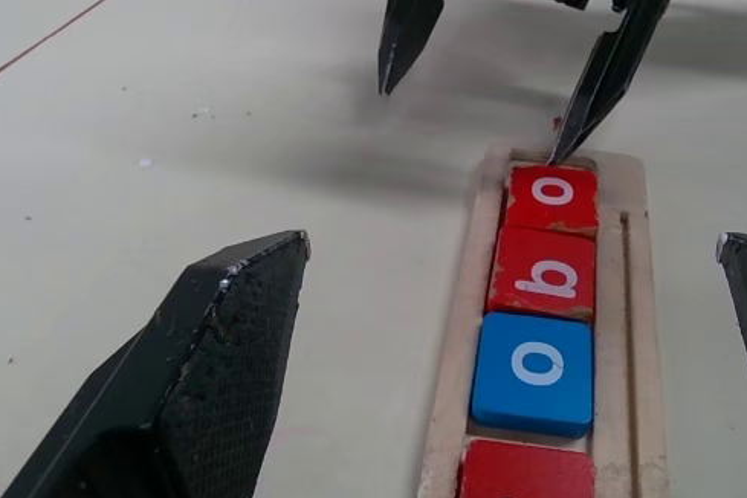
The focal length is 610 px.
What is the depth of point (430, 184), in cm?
22.8
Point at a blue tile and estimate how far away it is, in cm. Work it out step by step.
Position in the image: (532, 382)
Opposite edges: (477, 366), (592, 382)
Span in pixels = sqrt((592 - 477)^2 + (382 - 366)^2) = 116 px
True span: about 3.1 cm
Depth = focal length * true span / span in pixels = 610 * 3.1 / 116 = 16.3 cm
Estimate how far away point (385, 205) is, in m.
0.219
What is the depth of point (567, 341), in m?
0.167
